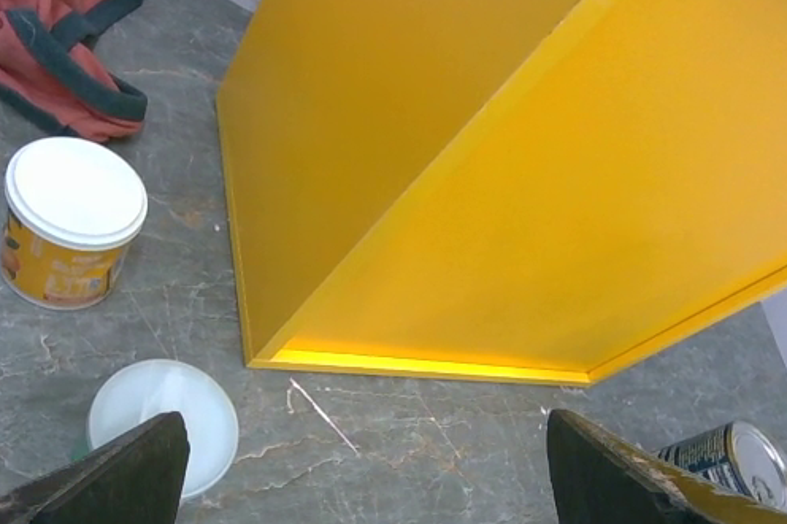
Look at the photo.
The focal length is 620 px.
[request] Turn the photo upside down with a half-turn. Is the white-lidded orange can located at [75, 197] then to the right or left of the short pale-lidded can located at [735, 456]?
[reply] right
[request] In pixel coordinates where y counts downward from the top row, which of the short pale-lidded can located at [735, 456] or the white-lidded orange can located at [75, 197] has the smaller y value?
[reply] the white-lidded orange can
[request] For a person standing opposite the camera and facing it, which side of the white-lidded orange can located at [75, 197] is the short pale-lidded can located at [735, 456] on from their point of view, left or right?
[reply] left
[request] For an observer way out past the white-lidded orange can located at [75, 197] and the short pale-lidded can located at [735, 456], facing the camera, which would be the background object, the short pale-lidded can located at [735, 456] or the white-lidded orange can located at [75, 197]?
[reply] the white-lidded orange can
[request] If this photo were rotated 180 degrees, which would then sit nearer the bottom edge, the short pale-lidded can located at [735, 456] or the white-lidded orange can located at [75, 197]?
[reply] the white-lidded orange can
